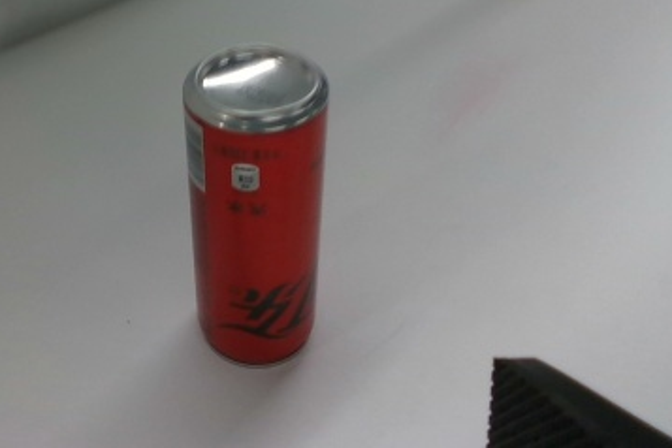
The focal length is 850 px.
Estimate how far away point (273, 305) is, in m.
0.35
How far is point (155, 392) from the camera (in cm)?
37.2
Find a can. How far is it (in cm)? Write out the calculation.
Location: (255, 204)
Edges: (191, 206), (320, 206)
Span in pixels = 320 - 191 = 129 px
Actual span ≈ 5.0 cm
Distance from the camera = focal length * actual span / span in pixels = 850 * 5.0 / 129 = 32.9 cm
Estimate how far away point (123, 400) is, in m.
0.37
